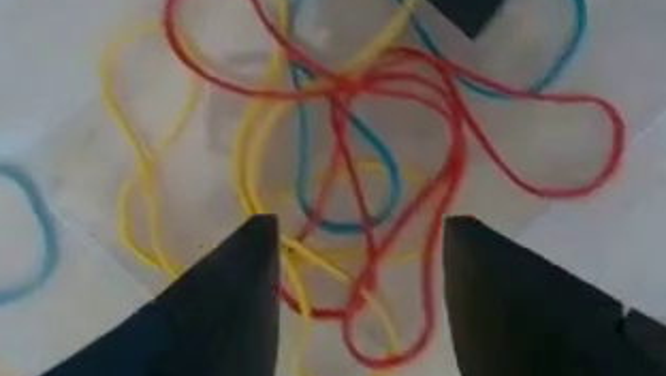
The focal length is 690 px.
Input: Assess if point (530, 268) is at a larger distance from the camera than point (438, 210). True or false?
Output: false
Input: If I drew a straight line from point (438, 210) to point (432, 238), how long would it be? Answer in a sentence.
Output: Measured point to point, point (438, 210) and point (432, 238) are 0.3 inches apart.
Input: what is distance of point (410, 99) to the camera
Tell me briefly.
Output: The depth of point (410, 99) is 7.4 inches.
Input: Point (438, 144) — depth? Tell me briefly.
Output: The photo places point (438, 144) at a depth of 7.6 inches.
Input: What distance is there between point (77, 80) and point (308, 248)? Tell me briefly.
Output: Point (77, 80) and point (308, 248) are 3.2 inches apart.
